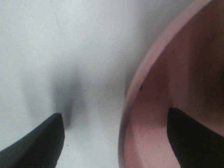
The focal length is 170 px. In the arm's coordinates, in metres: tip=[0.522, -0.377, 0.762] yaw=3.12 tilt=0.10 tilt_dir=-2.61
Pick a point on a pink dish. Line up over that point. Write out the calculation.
Pink dish: pixel (147, 88)
Going straight down, the gripper lands at: (111, 118)
Offset right in the picture ≈ 0.023 m
Offset up in the picture ≈ 0.025 m
Picture right, in the arm's axes = (cos(yaw), sin(yaw)) = (cos(3.12), sin(3.12)) = (-1.000, 0.022)
Picture up, in the arm's axes = (-sin(yaw), cos(yaw)) = (-0.022, -1.000)
Move = offset right * picture right + offset up * picture up = 0.023 * (-1.000, 0.022) + 0.025 * (-0.022, -1.000) = (-0.024, -0.024) m
Target = tip + move = (0.522, -0.377) + (-0.024, -0.024) = (0.498, -0.401) m
Length of the move = sqrt((-0.024)^2 + (-0.024)^2) = 0.034 m
Lined up already (within 0.02 m)? 0.034 >= 0.02, so no
